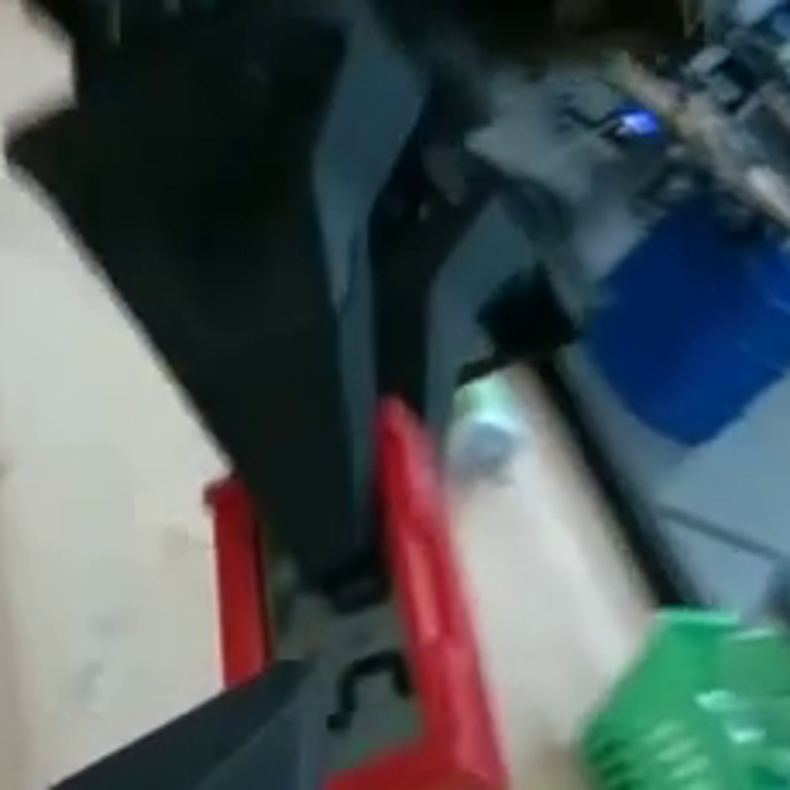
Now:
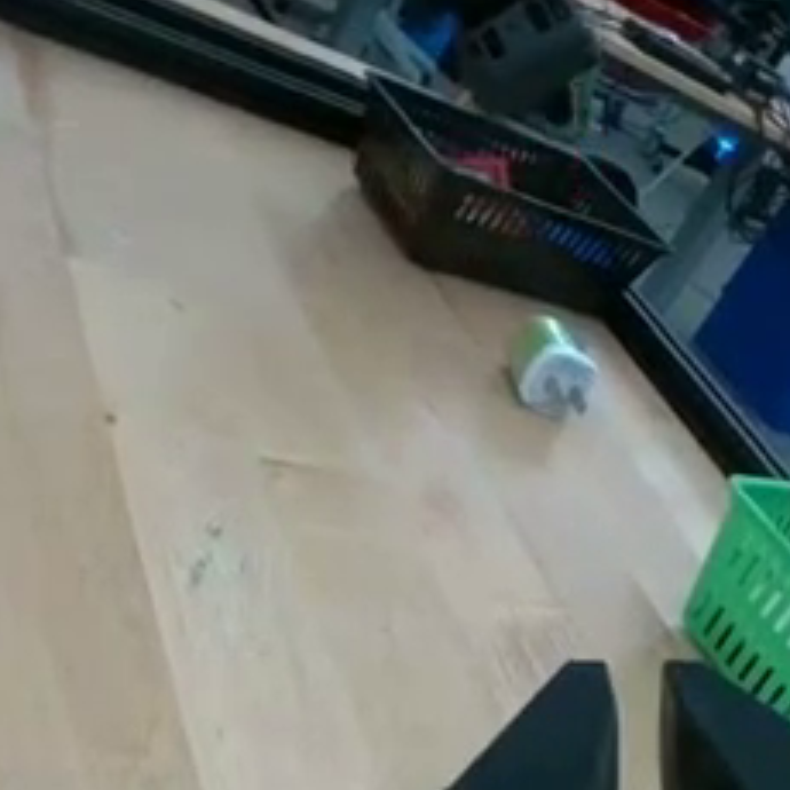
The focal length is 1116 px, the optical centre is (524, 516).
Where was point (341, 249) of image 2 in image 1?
hidden
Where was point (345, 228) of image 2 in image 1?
hidden
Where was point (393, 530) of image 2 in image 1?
hidden
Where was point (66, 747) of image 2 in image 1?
out of view
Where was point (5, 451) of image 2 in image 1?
out of view
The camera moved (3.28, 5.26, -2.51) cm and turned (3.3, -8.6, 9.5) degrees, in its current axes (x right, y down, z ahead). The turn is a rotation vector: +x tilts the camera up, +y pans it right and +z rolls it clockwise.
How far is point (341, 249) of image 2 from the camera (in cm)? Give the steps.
In image 1: hidden, so can't triangulate
Estimated depth ≈ 50.9 cm
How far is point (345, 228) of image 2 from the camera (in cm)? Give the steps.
In image 1: hidden, so can't triangulate
Estimated depth ≈ 53.0 cm
